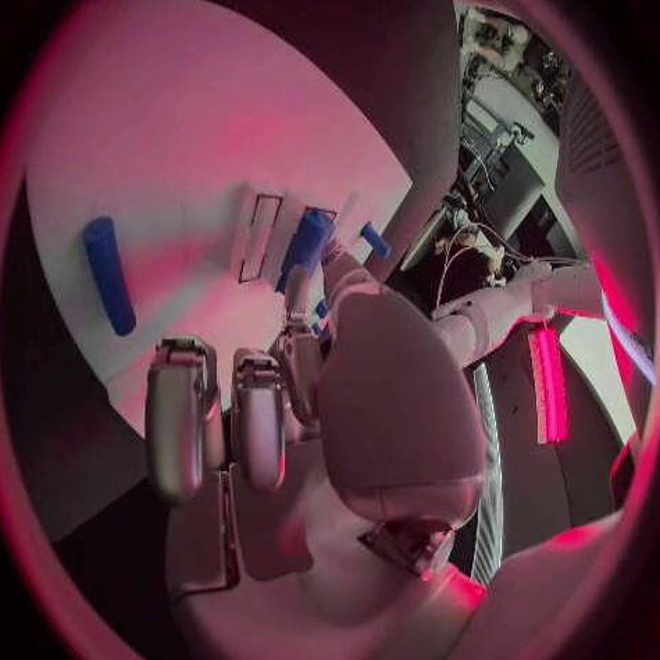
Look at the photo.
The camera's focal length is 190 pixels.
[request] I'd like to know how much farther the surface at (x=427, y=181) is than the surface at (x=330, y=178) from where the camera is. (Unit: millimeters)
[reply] About 174 millimeters
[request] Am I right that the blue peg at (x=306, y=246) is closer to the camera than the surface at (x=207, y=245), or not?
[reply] No
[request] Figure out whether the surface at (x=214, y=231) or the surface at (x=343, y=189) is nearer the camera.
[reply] The surface at (x=214, y=231)
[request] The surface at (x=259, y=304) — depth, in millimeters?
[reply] About 179 millimeters
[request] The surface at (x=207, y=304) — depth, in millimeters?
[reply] About 123 millimeters
